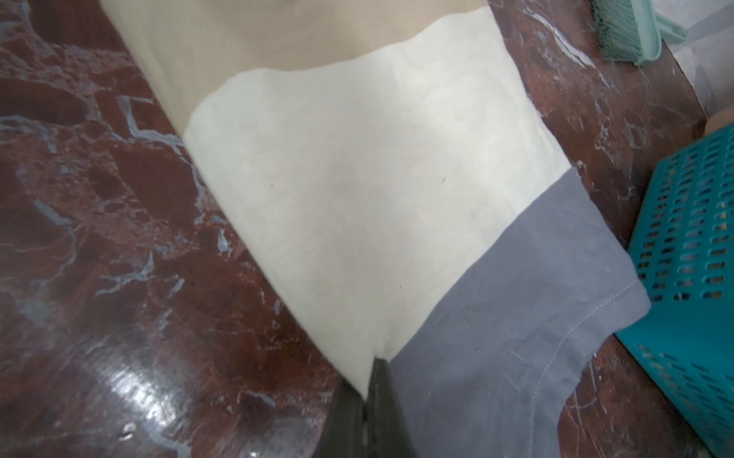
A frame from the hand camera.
Estimate how far from the lens pixel (190, 49) is. (Unit: millimeters) Return JSON. -> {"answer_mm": 118}
Estimate how far from the lens pixel (396, 28) is. (Unit: millimeters) Return JSON. -> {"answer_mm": 144}
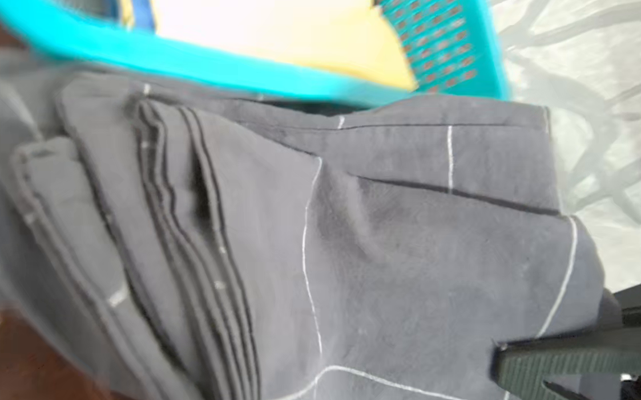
Estimate how far from the lens pixel (520, 214) is. (Unit: millimeters) Return JSON. -> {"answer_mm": 174}
Estimate how far from the lens pixel (571, 282) is. (Unit: millimeters) Return JSON. -> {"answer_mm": 176}
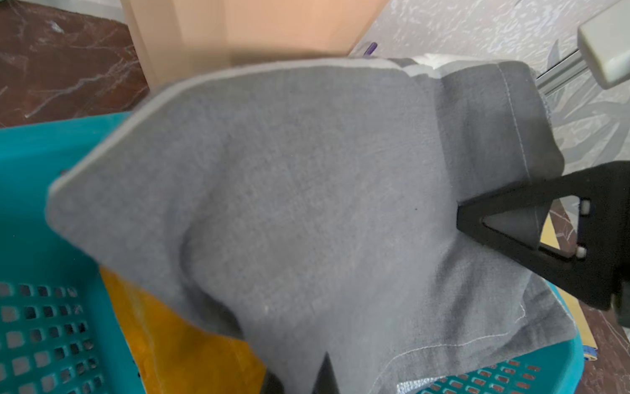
Estimate how far from the lens pixel (575, 257) is. (Unit: millimeters) Return JSON. -> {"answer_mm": 166}
Estimate how far from the lens pixel (88, 367) is. (Unit: millimeters) Return JSON. -> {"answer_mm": 153}
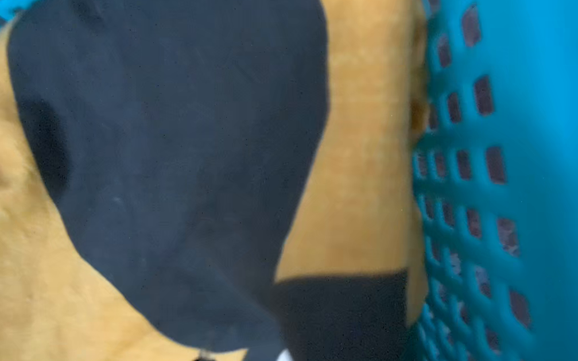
Estimate how far from the lens pixel (148, 303) is. (Unit: millimeters) Return JSON. -> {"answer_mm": 147}
Estimate how far from the lens pixel (51, 247) is. (Unit: millimeters) Return JSON. -> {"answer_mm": 162}
